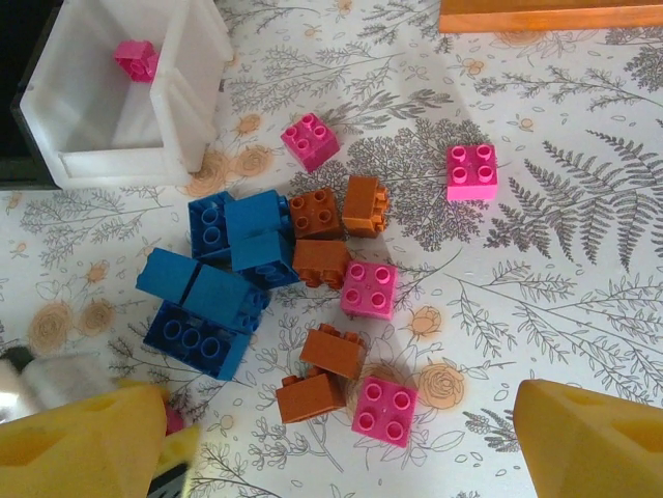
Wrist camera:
Operator: If a sheet slid horizontally across the camera's lens and covered the pink brick at (309, 140) before the magenta-pink lego at (470, 165), which side did it come in from, left or right?
1. right
2. left
Robot: 2
Operator: Which side of the photo, top or bottom, should a crop start from so that the pink brick at (309, 140) disappears before the brown brick at (333, 352)?
1. bottom
2. top
Robot: 2
Operator: Wedging a spacer between the brown brick at (333, 352) and the magenta-pink lego at (470, 165), should it be placed just right or left of the brown brick at (333, 352) in the image?
1. left
2. right
Robot: 2
